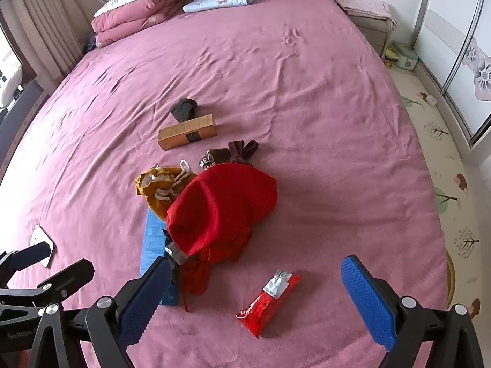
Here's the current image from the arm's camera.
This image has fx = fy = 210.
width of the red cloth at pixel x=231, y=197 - 4 inches
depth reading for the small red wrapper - 11 inches
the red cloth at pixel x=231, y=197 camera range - 11 inches
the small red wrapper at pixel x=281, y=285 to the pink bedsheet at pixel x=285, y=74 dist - 20 inches
